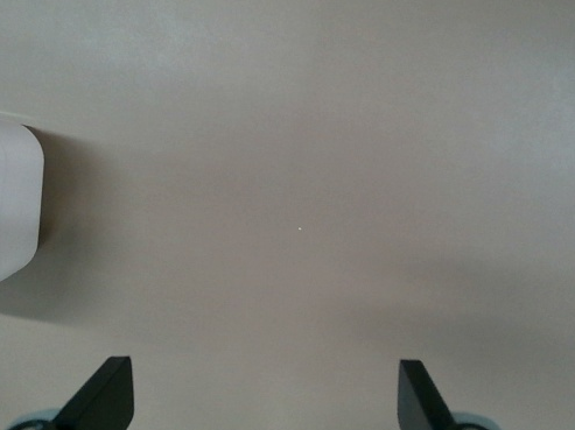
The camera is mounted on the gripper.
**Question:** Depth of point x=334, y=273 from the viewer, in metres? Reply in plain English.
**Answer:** The photo places point x=334, y=273 at a depth of 0.591 meters.

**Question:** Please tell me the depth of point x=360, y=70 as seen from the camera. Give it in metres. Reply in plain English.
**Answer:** The estimated depth of point x=360, y=70 from the camera is 0.539 meters.

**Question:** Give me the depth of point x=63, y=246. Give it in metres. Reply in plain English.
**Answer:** The z-distance from the camera to point x=63, y=246 is 0.608 meters.

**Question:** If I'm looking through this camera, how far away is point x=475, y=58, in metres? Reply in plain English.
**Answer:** Relative to the camera, point x=475, y=58 sits at a depth of 0.527 meters.

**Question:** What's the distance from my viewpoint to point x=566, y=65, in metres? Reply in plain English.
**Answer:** The depth of point x=566, y=65 is 0.522 meters.

